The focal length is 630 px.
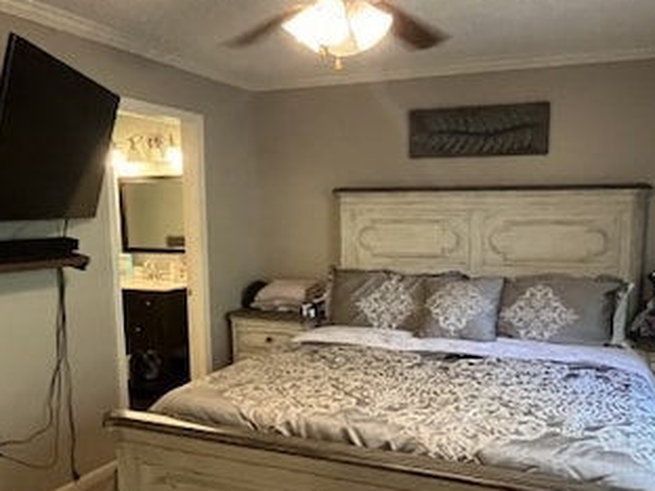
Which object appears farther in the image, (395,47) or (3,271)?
(395,47)

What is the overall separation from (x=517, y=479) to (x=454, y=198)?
95.4 inches

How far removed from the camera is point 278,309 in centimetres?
431

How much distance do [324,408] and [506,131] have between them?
7.67 feet

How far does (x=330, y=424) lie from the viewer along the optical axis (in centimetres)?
219

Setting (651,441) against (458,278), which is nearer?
(651,441)

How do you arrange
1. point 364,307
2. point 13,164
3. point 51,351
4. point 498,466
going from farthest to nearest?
point 364,307 > point 51,351 > point 13,164 > point 498,466

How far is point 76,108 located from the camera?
265cm

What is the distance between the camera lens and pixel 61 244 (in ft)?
9.79

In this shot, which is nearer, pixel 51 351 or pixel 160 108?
pixel 51 351

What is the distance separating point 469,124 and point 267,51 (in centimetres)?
131

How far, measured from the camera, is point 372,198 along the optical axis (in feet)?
13.9

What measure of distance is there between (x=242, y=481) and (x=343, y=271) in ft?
6.30

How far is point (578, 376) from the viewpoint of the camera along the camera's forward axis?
265 cm

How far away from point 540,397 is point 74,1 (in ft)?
8.50

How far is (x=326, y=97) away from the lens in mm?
4455

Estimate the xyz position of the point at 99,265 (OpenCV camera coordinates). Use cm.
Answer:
(-116, 12, 339)

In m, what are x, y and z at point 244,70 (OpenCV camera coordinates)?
(-0.51, -1.11, 4.20)

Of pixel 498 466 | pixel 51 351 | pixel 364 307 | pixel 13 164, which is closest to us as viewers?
pixel 498 466

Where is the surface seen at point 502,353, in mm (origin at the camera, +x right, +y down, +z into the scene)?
(875, 539, 3037)

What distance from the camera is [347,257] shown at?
14.2 ft

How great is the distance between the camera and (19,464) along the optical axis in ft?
9.77

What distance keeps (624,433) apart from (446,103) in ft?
8.52
